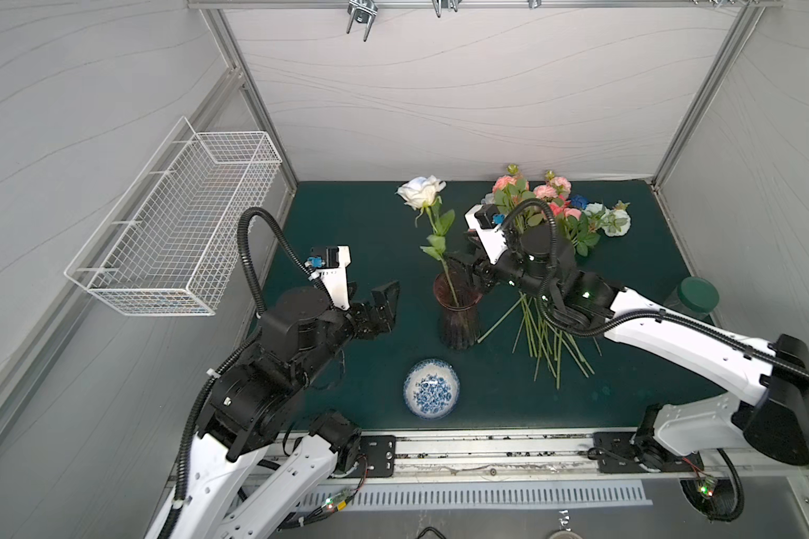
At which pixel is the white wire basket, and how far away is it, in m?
(173, 252), 0.685 m
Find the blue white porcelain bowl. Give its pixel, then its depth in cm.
(432, 387), 83.1 cm
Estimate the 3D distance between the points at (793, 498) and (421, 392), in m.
0.727
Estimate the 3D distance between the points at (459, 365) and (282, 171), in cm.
80.8
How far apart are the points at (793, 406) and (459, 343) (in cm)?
58.1
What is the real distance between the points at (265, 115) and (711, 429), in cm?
118.4
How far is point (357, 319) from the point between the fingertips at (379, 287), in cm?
10.2
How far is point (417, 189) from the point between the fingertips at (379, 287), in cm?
18.0
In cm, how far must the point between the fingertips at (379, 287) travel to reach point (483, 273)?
18.1
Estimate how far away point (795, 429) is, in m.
0.408
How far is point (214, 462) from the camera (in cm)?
39.7
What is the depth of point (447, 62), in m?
0.954
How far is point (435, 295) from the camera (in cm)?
74.3
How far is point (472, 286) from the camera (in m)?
0.640
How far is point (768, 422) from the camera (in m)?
0.424
